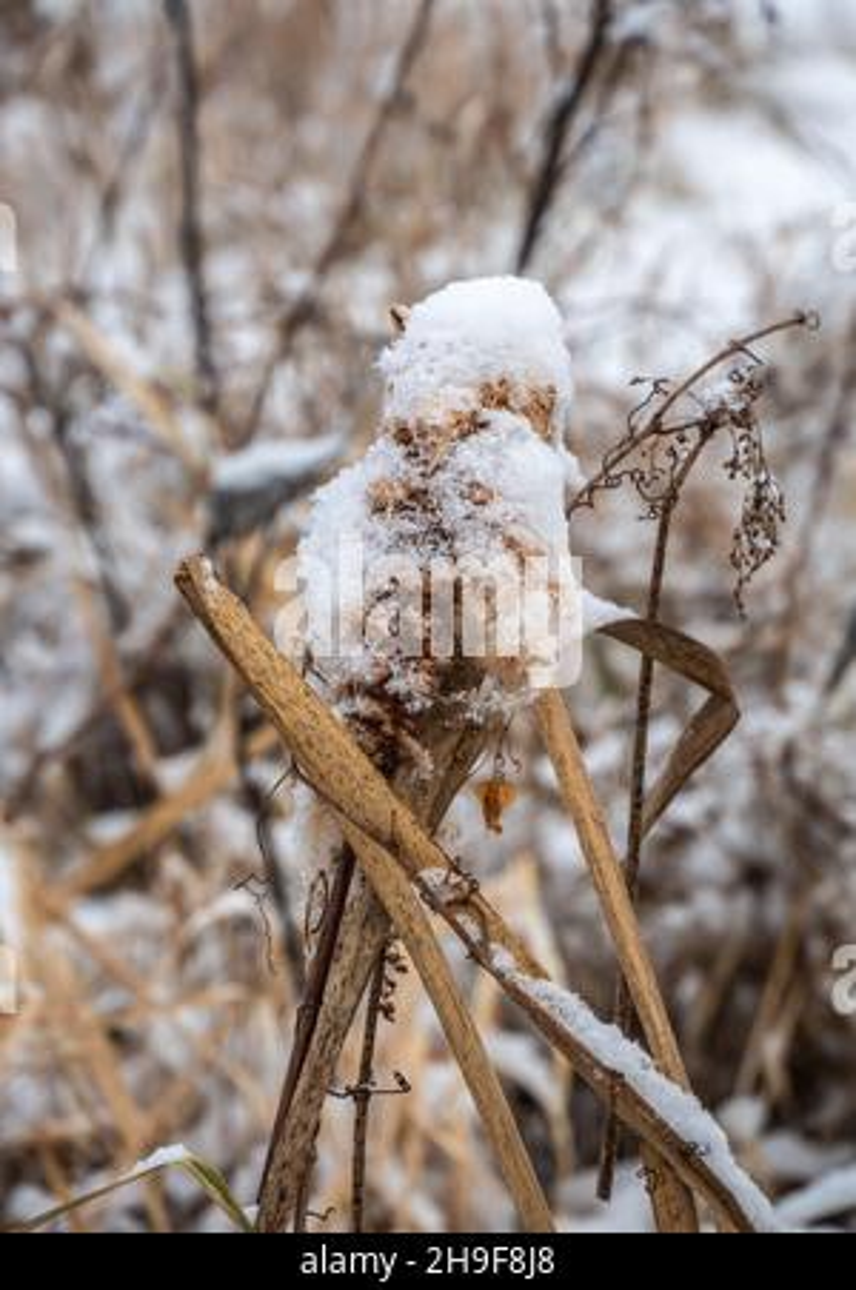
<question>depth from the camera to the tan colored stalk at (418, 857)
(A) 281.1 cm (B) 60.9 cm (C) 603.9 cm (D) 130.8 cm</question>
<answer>B</answer>
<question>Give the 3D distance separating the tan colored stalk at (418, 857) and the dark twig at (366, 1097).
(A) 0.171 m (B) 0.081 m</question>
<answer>B</answer>
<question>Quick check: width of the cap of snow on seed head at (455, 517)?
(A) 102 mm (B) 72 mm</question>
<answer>B</answer>
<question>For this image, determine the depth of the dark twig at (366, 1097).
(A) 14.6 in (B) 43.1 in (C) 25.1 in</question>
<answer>C</answer>
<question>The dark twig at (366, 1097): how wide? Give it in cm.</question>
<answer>0.4 cm</answer>
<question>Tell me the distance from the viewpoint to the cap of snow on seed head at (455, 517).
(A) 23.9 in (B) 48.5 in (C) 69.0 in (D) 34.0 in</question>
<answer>A</answer>
